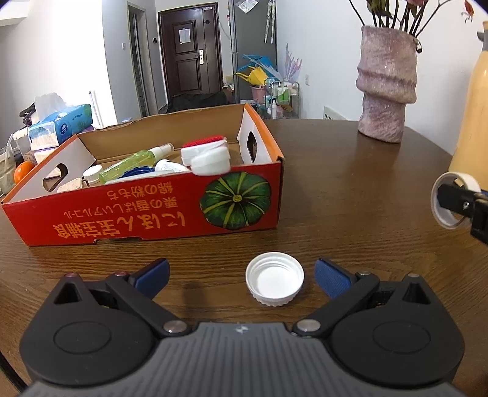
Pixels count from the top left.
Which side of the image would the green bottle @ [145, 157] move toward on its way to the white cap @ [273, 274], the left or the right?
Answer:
Right.
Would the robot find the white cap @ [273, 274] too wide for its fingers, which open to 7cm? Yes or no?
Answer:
No.
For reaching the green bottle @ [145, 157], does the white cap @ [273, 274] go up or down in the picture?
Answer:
Up.
